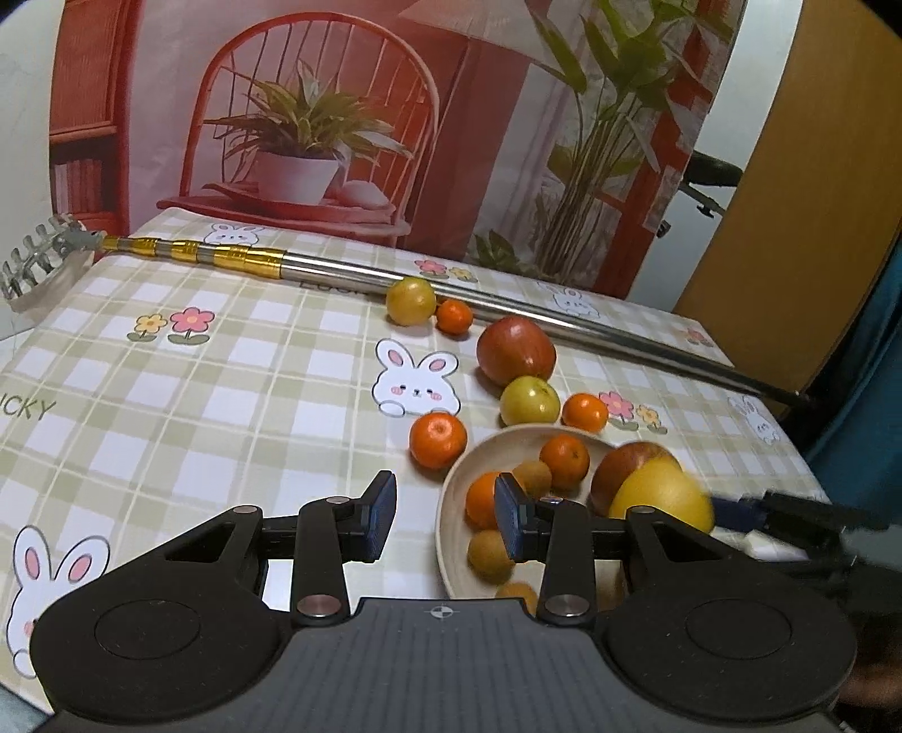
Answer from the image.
Prompt: Is the orange at (437, 441) narrower than 2.2 cm or not? Write 1 for yes and 0 for no.
Response: 0

Prompt: Looking through the camera, how would the tangerine at (565, 454) have to move, left/right, up/down and forward/back, to end up at the brown fruit at (512, 349)? [cm] Positive means right and down and forward.
Response: (-2.9, -7.6, +5.8)

